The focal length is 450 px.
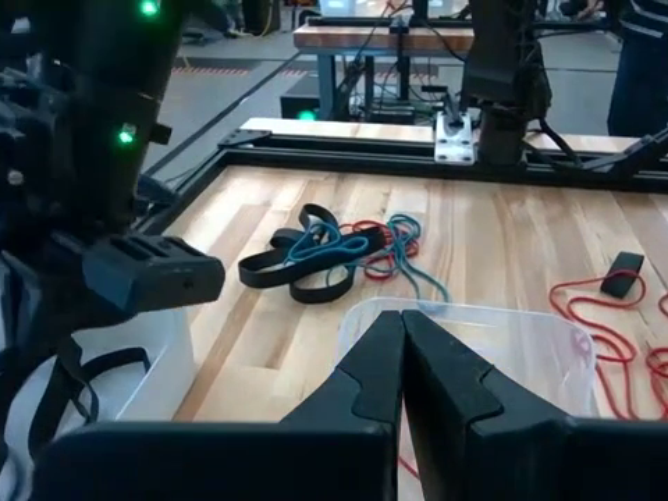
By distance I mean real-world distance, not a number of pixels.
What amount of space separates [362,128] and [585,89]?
11.073ft

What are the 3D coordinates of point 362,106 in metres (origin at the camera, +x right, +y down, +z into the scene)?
(0.166, -0.821, 2.572)

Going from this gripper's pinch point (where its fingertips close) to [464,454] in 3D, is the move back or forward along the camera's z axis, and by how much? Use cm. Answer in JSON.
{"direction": "back", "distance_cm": 4.9}

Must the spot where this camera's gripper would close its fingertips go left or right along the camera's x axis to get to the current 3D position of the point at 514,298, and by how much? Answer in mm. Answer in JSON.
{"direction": "right", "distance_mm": 140}

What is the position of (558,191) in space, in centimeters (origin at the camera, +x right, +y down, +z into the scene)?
(27.5, -7.2, 53.3)

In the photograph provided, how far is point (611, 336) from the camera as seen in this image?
1.113ft

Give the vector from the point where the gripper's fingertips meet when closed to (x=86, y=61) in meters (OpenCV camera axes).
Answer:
(-0.123, -0.101, 0.092)

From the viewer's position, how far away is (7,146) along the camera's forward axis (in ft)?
0.608

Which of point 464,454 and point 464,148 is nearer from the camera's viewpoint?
point 464,454

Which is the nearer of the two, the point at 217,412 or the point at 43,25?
the point at 43,25

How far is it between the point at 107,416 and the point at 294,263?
17.6 centimetres

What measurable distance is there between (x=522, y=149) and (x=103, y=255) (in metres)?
0.500

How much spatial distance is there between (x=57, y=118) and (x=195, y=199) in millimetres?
360

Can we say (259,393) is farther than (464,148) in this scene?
No

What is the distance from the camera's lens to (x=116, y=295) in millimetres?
184

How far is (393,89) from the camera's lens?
273.4cm

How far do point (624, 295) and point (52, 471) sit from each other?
0.433 meters

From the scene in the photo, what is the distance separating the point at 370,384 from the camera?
0.067 m

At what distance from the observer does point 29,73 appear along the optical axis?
20.2 centimetres

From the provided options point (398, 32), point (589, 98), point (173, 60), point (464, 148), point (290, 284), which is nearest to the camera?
point (173, 60)

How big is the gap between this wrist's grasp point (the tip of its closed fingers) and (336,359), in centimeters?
23.8

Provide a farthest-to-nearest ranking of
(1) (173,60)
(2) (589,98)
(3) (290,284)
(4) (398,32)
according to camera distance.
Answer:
(2) (589,98) → (4) (398,32) → (3) (290,284) → (1) (173,60)

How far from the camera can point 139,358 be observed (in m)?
0.336

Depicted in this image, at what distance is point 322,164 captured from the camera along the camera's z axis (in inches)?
23.83

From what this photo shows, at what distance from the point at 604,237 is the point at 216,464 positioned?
50.5 cm

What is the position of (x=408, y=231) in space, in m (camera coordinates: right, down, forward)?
(0.079, -0.020, 0.470)

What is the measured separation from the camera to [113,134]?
0.212m
